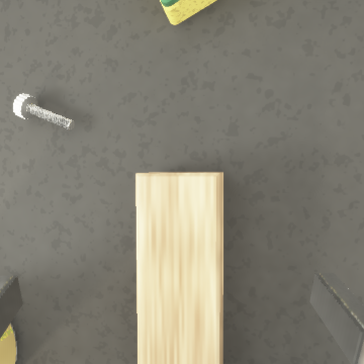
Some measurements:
Prompt: How far left or right should I steer the arm to line up with the block @ x=180, y=267?
Response: For the block @ x=180, y=267: 0.6cm to the right.

Prompt: How far left or right should I steer the arm to line up with the bolt @ x=31, y=108?
Response: For the bolt @ x=31, y=108: 7.9cm to the left.

Prompt: Along the tool's pointing axis, how far past the tip is the bolt @ x=31, y=108?
Response: That'd be 8.8cm.

Prompt: How far does the arm still need to advance before the fingertips are even with the block @ x=180, y=267?
Response: About 1.9cm, forward only.

Prompt: Vertically, in the tool's frame, how far is it from the tool tip's line to the bolt @ x=31, y=108?
Response: The bolt @ x=31, y=108 is 5.8cm up.

